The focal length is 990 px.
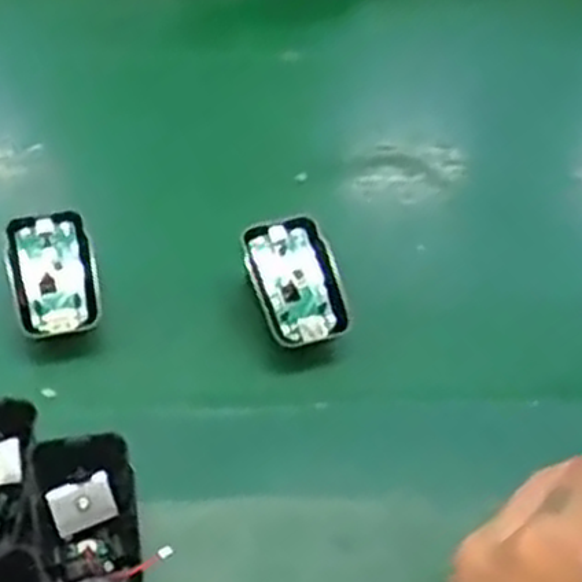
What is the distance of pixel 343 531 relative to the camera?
1.505 feet

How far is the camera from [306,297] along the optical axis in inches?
20.36

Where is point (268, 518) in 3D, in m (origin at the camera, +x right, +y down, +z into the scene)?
(-0.011, 0.103, 0.454)

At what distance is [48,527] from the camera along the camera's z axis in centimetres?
42.0

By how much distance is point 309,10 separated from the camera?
2.552ft

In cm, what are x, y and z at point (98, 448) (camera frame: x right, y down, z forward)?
(-8.5, 6.9, 42.8)

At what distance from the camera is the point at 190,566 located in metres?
0.43

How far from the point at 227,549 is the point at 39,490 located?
8.7 centimetres

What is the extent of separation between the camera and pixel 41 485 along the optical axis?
1.375ft

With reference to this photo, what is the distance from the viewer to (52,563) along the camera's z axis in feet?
1.37

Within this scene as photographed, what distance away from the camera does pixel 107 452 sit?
1.406ft

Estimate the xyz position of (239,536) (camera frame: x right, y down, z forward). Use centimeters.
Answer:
(-2.4, 11.0, 44.5)

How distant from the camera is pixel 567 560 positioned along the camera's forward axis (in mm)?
357
